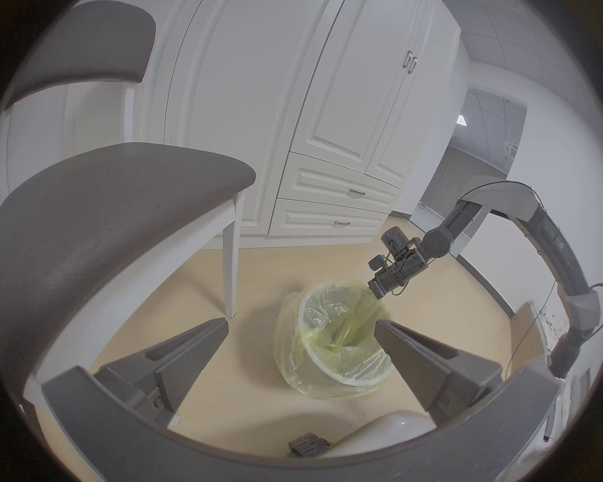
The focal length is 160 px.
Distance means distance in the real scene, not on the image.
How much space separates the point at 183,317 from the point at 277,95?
0.725 meters

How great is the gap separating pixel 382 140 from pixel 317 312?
0.769 m

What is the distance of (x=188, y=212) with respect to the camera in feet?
0.378

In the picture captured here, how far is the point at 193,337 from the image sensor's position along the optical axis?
2.43 inches

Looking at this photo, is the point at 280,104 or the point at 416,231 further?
the point at 416,231

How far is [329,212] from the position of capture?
78.8cm

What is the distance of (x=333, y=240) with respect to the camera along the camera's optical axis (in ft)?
3.118

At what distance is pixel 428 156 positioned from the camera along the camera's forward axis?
1627mm

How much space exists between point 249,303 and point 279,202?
398 millimetres

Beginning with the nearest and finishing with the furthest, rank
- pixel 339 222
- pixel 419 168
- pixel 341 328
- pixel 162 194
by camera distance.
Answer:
1. pixel 162 194
2. pixel 341 328
3. pixel 339 222
4. pixel 419 168

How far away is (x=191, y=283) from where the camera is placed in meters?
0.494

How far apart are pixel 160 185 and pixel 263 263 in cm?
60.6

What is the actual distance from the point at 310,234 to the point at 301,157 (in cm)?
38.9

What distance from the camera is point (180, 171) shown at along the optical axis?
0.135 meters

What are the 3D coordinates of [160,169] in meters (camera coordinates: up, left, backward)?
(0.076, 0.147, -0.128)

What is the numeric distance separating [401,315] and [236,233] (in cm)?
79.9

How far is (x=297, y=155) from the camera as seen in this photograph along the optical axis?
1.776 ft

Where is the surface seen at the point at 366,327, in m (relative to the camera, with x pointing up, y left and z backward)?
(-0.207, -0.156, -0.346)

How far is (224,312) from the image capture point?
18.01 inches

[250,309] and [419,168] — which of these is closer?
[250,309]

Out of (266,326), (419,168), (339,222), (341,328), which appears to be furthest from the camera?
(419,168)

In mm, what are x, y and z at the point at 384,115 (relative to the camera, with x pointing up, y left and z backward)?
(549, -362, -548)

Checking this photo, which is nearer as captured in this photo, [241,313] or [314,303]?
[314,303]
